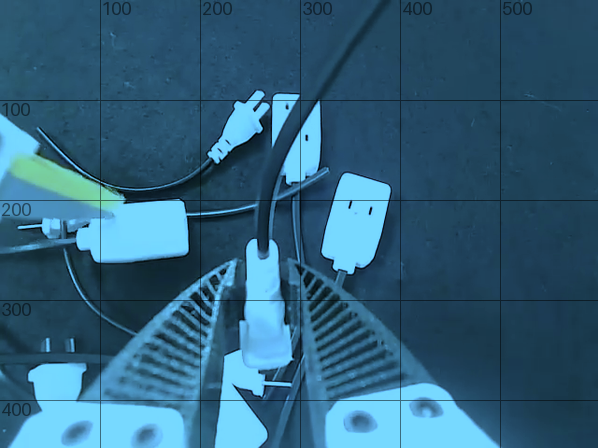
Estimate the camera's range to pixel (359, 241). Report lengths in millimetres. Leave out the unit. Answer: 233
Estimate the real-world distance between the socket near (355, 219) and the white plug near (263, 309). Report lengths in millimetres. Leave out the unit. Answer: 124
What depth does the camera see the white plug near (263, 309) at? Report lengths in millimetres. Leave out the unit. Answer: 124
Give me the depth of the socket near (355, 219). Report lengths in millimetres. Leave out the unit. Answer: 238
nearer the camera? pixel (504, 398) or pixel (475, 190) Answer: pixel (504, 398)
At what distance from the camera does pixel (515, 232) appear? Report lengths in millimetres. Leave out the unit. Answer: 257
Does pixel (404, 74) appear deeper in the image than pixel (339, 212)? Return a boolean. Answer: True
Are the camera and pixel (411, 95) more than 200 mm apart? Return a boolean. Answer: True
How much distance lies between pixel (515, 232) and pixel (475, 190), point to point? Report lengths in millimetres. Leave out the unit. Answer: 34
